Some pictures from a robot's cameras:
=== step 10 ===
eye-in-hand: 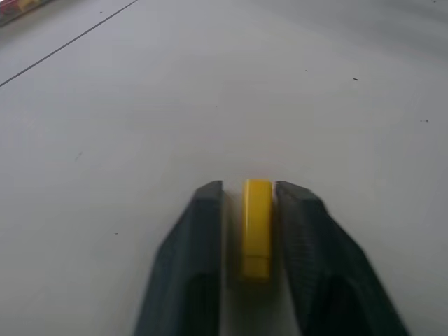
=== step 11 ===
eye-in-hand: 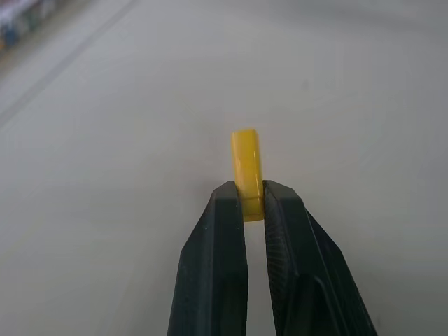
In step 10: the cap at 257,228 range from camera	8.8cm
